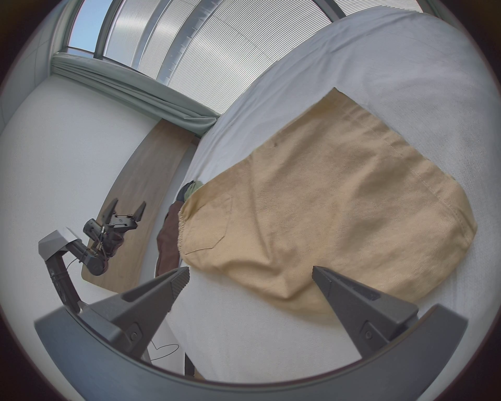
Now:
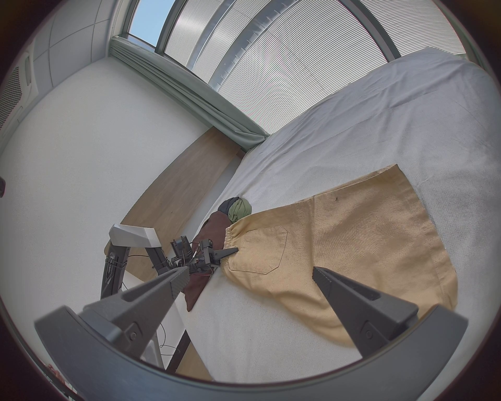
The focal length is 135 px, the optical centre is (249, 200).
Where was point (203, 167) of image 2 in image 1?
[159, 162]
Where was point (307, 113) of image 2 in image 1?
[253, 84]
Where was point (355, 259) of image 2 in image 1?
[305, 203]
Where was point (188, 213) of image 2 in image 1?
[152, 213]
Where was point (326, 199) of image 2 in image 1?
[264, 149]
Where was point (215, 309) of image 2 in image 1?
[186, 301]
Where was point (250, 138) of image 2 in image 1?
[201, 122]
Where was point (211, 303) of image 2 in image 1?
[182, 296]
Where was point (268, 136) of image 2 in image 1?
[219, 116]
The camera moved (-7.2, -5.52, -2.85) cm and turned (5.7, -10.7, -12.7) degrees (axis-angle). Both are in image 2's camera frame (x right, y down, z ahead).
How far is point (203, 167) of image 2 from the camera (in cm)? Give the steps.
In image 1: (159, 162)
Lens distortion: too large to triangulate
Estimated depth: about 114.4 cm
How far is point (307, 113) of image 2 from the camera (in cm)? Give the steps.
In image 1: (253, 84)
Lens distortion: too large to triangulate
Estimated depth: about 82.4 cm
